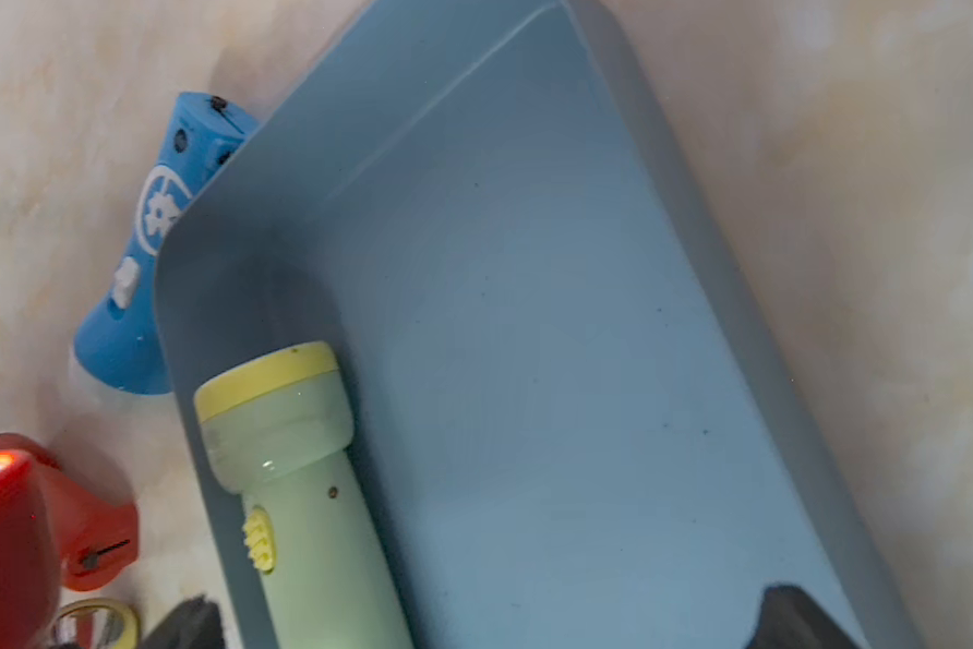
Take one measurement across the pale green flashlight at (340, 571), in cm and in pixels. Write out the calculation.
Actual size ≈ 3.8 cm
Opposite edges: (264, 597), (385, 557)
Apparent size = sqrt((385 - 264)^2 + (597 - 557)^2) = 127 px
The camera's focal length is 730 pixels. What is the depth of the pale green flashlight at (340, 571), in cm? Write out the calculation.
Depth = focal length * actual size / apparent size = 730 * 3.8 / 127 = 21.8 cm
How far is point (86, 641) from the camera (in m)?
0.352
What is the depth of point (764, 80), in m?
0.165
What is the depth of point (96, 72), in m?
0.377
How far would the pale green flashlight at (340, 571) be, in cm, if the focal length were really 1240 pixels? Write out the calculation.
Depth = focal length * actual size / apparent size = 1240 * 3.8 / 127 = 37.1 cm
